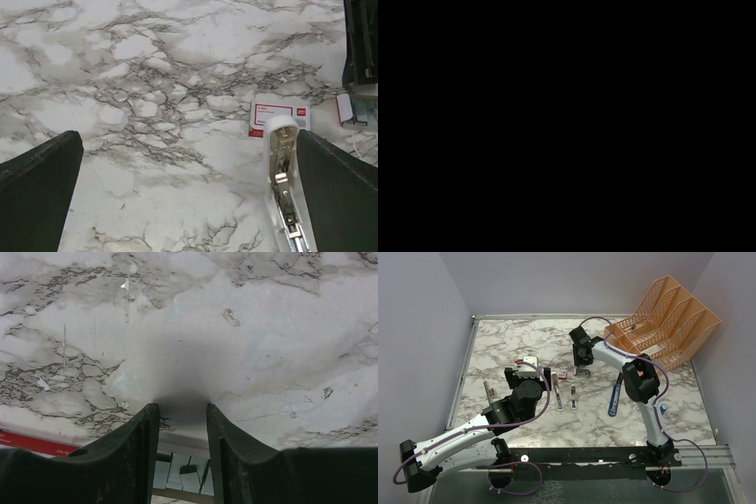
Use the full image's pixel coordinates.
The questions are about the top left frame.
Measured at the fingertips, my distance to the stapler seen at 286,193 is 22.3 centimetres.
